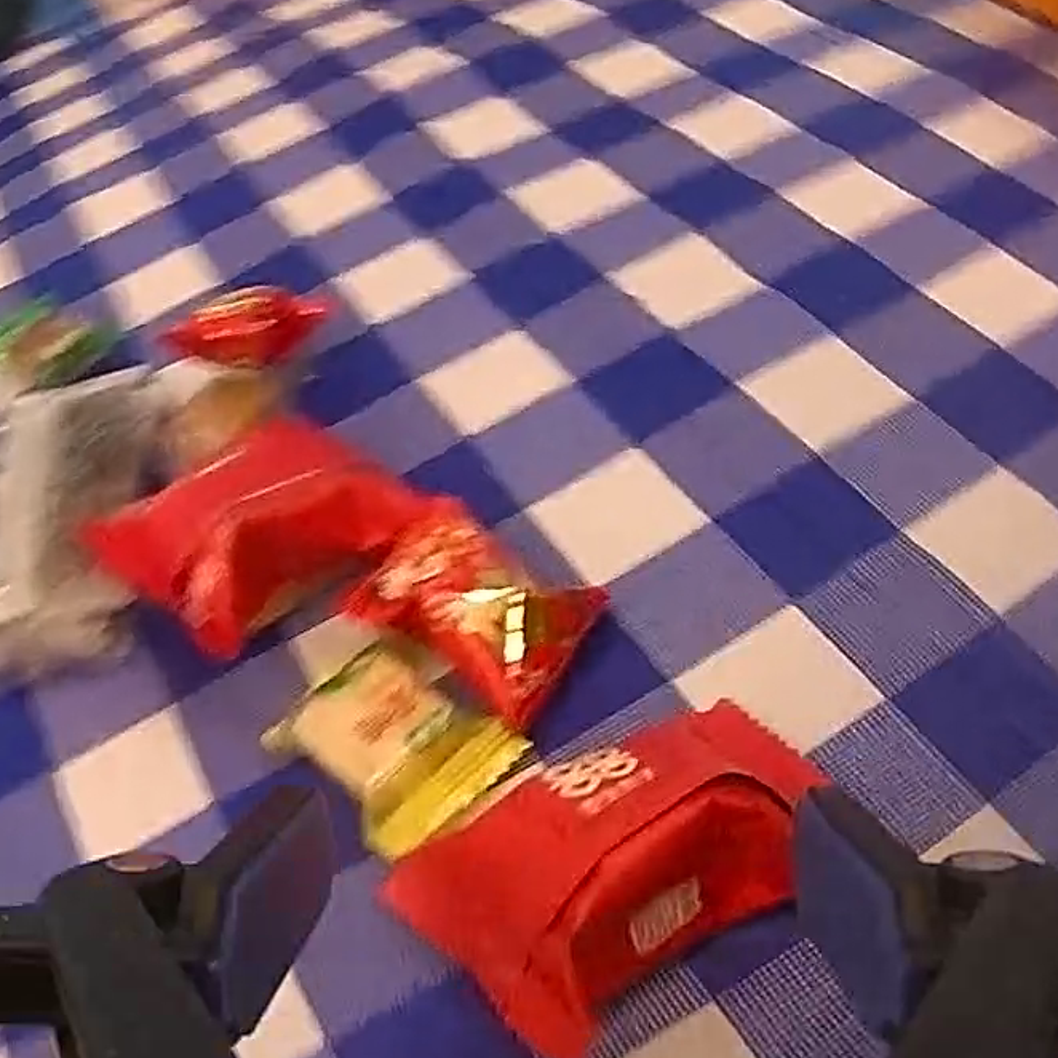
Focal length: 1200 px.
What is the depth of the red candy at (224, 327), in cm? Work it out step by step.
True span ≈ 3.7 cm
Edges: (168, 327), (318, 327)
Span in pixels = 318 - 168 = 150 px
Depth = focal length * true span / span in pixels = 1200 * 3.7 / 150 = 29.6 cm
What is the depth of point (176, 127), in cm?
41.1
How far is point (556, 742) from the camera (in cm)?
21.4
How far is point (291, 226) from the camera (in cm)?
34.9
